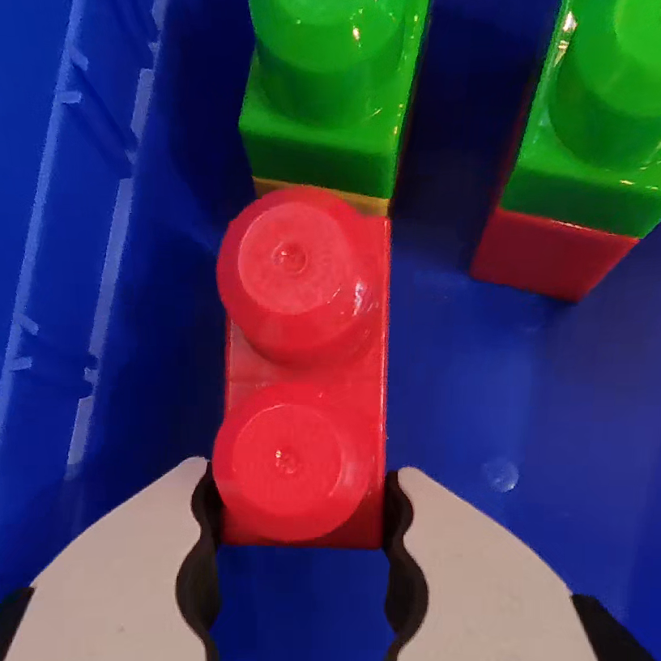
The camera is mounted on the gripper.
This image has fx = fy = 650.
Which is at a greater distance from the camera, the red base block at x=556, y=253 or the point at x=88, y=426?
red base block at x=556, y=253
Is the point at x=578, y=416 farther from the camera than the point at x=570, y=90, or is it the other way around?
point at x=578, y=416
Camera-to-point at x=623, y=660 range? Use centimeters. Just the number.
7.6
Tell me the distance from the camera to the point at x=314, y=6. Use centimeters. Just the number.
12.4
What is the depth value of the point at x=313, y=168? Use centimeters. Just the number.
15.0
